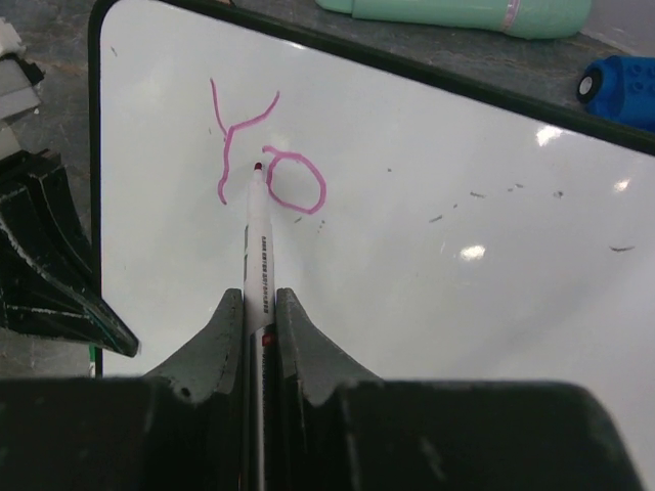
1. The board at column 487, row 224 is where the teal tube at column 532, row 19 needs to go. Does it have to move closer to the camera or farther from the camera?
closer
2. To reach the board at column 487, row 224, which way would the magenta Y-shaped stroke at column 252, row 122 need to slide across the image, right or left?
right
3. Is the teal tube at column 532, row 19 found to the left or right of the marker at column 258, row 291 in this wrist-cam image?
right
